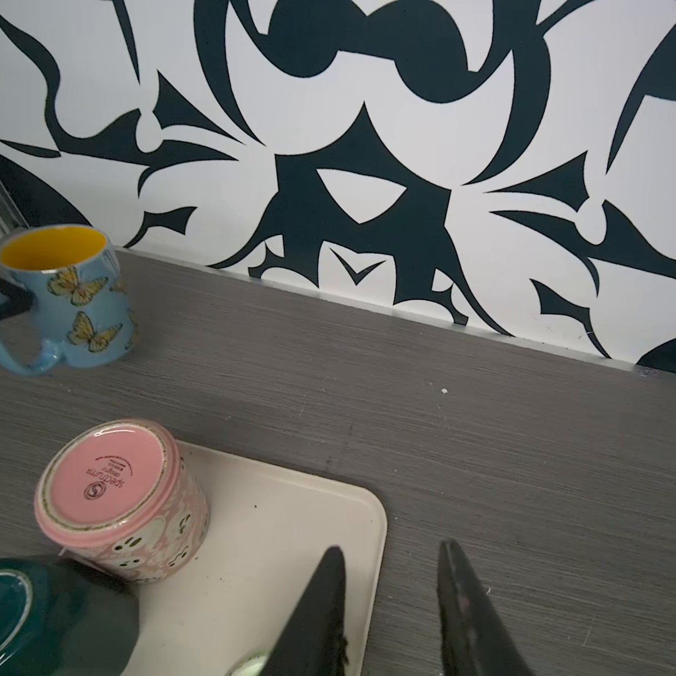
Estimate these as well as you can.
gripper lateral delta to the butterfly mug located at (79, 305): 297 millimeters to the left.
tool tip to the butterfly mug located at (79, 305) along axis: 281 millimeters.
